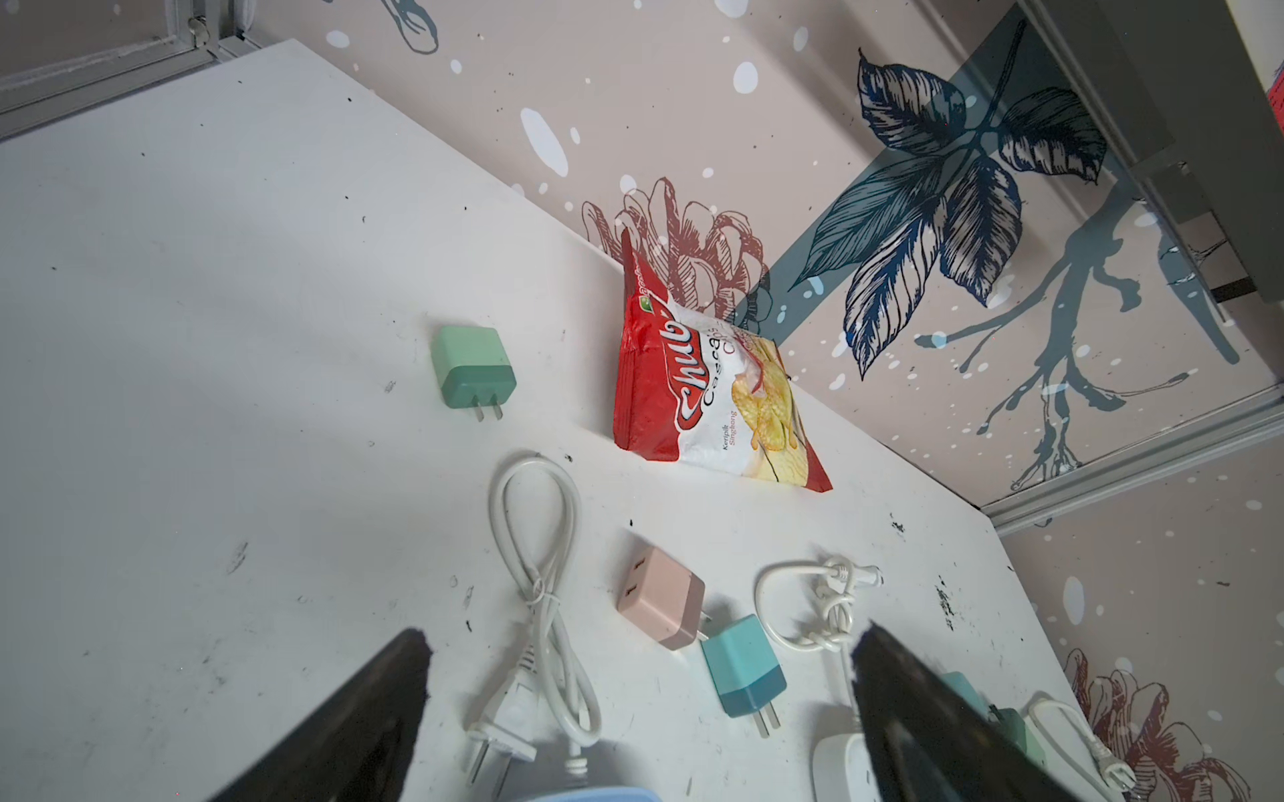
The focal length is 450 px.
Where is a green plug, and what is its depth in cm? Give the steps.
Location: (470, 360)
Edge pixels: (439, 382), (508, 361)
Apparent size = √((508 - 439)² + (382 - 361)²) = 72 px
Physical size ≈ 4.4 cm
Depth = focal length × physical size / apparent size = 450 × 4.4 / 72 = 27.5 cm
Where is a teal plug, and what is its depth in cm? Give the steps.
Location: (742, 661)
Edge pixels: (718, 694), (779, 666)
Apparent size = √((779 - 718)² + (694 - 666)²) = 67 px
Physical size ≈ 4.4 cm
Depth = focal length × physical size / apparent size = 450 × 4.4 / 67 = 29.6 cm
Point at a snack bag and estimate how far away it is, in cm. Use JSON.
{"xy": [706, 410], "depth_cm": 39.4}
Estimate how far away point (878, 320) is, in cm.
58.0
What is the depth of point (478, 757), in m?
0.20
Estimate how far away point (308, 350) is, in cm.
25.4
